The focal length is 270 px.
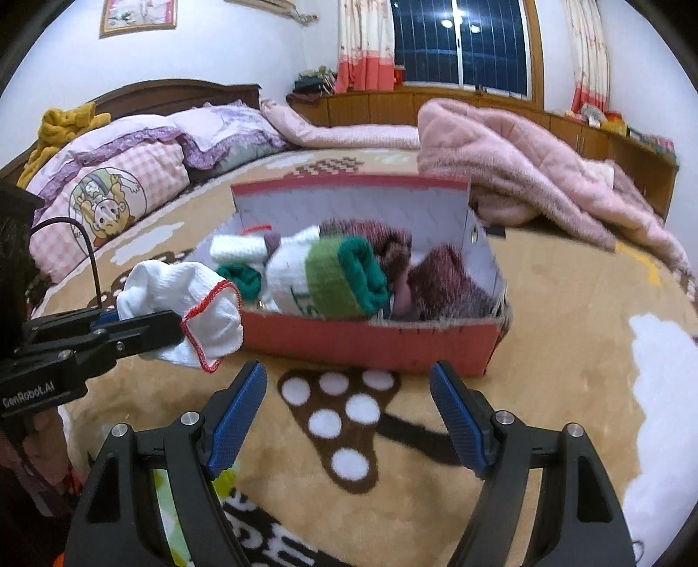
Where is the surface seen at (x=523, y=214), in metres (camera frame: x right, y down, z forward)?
(0.254, -0.116, 0.320)

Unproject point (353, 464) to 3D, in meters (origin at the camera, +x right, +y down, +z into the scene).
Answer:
(0.002, 0.097, 0.130)

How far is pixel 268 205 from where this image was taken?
29.3cm

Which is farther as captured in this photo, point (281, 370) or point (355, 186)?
point (355, 186)

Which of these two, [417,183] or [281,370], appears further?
[417,183]

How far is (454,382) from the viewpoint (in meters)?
0.095

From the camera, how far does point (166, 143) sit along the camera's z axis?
62.1 centimetres

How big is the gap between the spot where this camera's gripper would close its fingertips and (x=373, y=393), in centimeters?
4.8

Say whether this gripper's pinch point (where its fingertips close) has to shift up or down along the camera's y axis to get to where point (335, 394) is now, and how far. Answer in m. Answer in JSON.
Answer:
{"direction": "down", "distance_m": 0.029}

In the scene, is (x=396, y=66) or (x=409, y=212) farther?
(x=396, y=66)

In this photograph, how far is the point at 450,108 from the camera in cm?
39.1

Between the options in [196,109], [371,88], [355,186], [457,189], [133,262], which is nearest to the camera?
[457,189]

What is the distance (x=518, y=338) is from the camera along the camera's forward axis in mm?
183

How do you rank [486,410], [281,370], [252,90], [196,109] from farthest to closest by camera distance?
[252,90], [196,109], [281,370], [486,410]

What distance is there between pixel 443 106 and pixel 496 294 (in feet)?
1.407

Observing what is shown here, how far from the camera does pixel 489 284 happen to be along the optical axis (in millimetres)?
190

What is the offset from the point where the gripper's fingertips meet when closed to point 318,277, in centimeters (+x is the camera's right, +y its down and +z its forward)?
(-1.7, -4.5, 0.6)

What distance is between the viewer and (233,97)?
4.699 feet

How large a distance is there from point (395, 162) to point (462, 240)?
536mm

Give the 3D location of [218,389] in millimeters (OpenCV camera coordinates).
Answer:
(-97, 71, 175)

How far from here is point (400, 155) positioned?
79.1cm

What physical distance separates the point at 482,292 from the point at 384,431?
0.116m

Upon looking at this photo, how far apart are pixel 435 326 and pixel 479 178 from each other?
301 millimetres

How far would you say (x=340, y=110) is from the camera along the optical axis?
1.987 metres

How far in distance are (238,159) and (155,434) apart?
1066 mm

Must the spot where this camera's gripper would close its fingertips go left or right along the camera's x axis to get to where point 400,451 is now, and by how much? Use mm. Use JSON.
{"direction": "right", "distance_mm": 28}

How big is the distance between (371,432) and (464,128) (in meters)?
0.447
